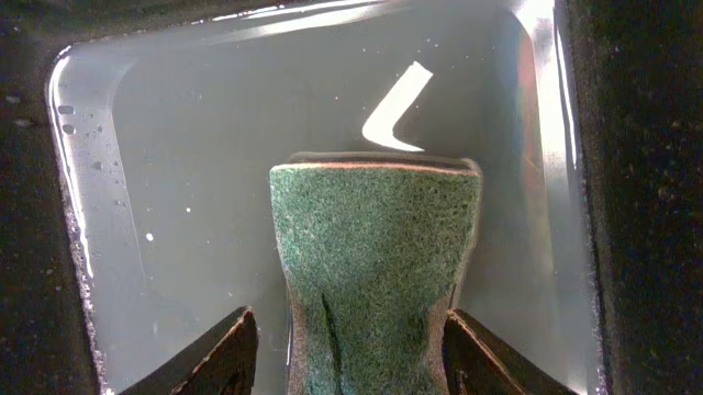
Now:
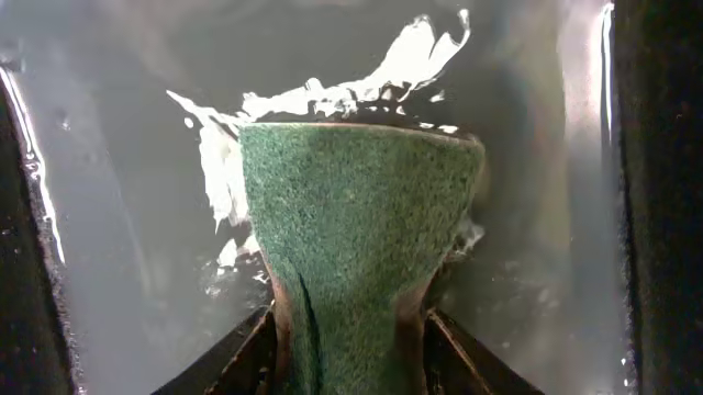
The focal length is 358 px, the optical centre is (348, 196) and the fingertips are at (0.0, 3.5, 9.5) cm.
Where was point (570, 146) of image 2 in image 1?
[546, 181]
